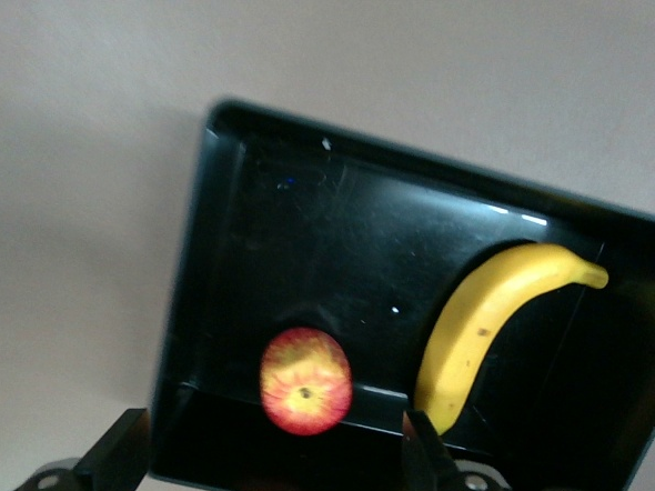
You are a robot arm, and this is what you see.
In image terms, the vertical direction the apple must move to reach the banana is up.
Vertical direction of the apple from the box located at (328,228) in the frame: down
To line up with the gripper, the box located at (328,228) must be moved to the left in this image.
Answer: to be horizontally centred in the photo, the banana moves left.
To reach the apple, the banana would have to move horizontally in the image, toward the left.
